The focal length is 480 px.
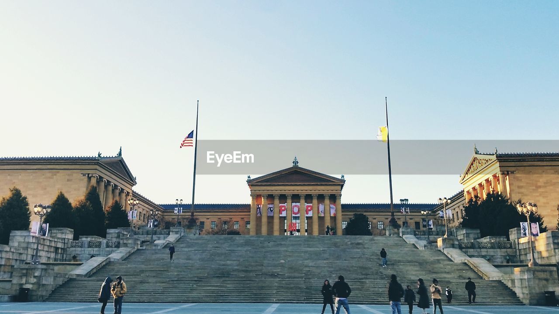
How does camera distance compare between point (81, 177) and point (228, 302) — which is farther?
point (81, 177)

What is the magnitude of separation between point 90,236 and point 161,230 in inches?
343

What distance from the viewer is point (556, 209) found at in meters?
68.3

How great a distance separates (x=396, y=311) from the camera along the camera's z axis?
16.3 meters

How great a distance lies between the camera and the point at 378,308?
73.1 ft

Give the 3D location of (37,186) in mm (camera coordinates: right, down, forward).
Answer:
(-38062, 4633, 75000)

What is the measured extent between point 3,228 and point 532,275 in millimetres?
40701

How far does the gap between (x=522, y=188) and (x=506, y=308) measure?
5278cm

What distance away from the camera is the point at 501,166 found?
7062cm

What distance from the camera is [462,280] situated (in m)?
29.6

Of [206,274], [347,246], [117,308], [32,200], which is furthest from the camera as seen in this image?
[32,200]

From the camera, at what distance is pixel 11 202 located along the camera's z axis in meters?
43.3

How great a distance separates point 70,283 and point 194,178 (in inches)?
1007

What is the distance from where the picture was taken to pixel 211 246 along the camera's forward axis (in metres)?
42.0

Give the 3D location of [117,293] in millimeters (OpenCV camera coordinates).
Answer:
(-5701, 4809, 16812)

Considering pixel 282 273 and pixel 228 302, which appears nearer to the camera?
pixel 228 302

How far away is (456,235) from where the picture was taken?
4466 cm

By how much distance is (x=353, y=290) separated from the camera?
27.9m

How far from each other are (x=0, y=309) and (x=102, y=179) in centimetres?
6058

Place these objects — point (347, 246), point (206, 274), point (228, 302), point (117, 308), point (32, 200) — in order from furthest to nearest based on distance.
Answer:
point (32, 200), point (347, 246), point (206, 274), point (228, 302), point (117, 308)

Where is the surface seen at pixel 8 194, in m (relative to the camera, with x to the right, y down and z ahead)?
(-41.24, 5.68, 72.62)

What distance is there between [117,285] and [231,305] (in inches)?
312

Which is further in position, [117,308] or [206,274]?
[206,274]
